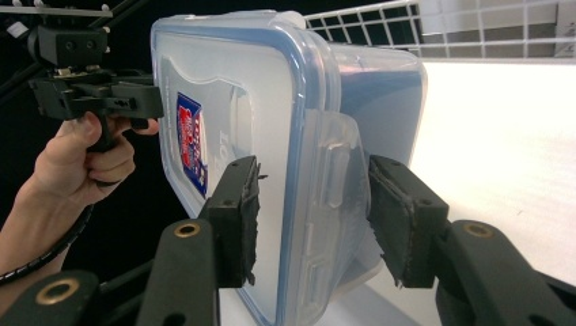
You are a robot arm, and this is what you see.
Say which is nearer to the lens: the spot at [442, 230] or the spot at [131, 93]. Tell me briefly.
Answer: The spot at [442, 230], I think.
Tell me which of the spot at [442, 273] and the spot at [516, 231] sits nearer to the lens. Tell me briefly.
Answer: Going with the spot at [442, 273].
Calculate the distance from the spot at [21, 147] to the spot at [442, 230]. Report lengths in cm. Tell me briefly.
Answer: It comes to 125.8 cm.
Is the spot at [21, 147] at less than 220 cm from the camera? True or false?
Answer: True
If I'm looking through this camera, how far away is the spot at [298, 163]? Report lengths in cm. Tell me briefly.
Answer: I'd estimate 8.4 cm.
